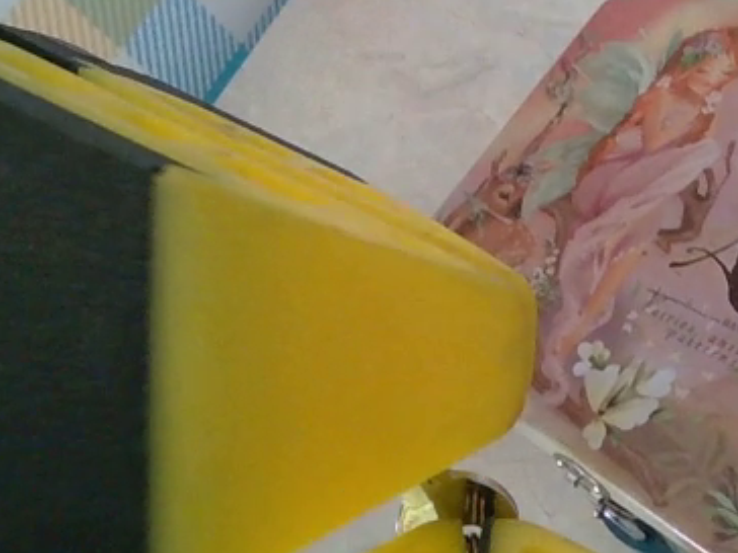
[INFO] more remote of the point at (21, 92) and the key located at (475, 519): the key located at (475, 519)
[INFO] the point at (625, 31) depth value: 32 centimetres
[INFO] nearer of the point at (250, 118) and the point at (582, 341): the point at (582, 341)
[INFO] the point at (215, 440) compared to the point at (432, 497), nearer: the point at (215, 440)
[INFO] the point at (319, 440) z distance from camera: 7 centimetres
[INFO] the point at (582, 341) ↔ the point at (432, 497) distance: 17 centimetres
